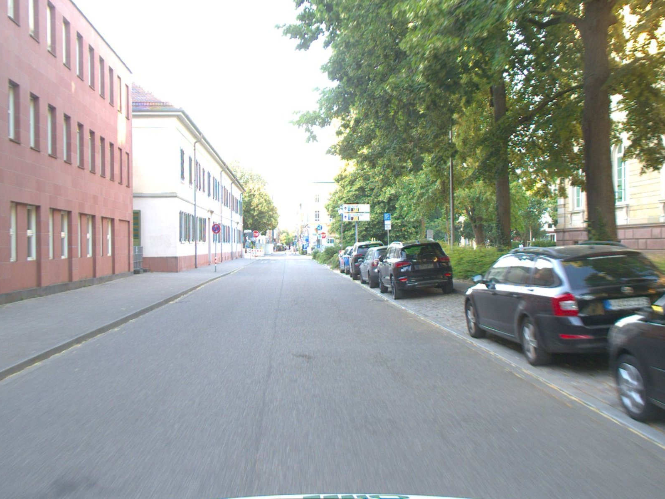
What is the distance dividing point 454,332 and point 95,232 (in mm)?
17411

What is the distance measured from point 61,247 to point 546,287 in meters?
17.4

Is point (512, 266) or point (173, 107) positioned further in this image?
point (173, 107)

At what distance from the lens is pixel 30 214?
63.4ft

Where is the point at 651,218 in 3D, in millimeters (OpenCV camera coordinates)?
(15889, -1455, 33645)

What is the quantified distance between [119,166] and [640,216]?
84.4 feet

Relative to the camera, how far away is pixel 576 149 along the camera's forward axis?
20.7 m

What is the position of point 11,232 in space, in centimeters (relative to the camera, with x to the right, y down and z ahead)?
(-829, -42, 1716)

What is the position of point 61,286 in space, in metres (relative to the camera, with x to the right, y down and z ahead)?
(-8.56, 1.12, 21.07)

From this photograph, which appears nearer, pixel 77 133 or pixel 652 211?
pixel 77 133

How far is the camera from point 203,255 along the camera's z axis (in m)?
46.9

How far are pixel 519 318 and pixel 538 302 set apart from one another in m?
0.66

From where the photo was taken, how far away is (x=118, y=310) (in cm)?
1555

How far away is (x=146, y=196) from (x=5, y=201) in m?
19.6

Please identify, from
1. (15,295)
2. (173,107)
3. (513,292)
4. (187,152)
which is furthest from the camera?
(187,152)

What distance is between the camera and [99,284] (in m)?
25.4

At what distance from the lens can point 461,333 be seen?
475 inches

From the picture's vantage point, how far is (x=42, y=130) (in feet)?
64.6

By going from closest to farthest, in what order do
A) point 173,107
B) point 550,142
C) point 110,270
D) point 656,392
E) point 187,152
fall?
point 656,392 < point 550,142 < point 110,270 < point 173,107 < point 187,152

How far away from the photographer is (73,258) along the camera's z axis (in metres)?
22.5

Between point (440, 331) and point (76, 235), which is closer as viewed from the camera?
point (440, 331)

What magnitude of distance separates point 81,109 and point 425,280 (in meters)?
13.4

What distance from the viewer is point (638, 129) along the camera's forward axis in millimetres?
22794
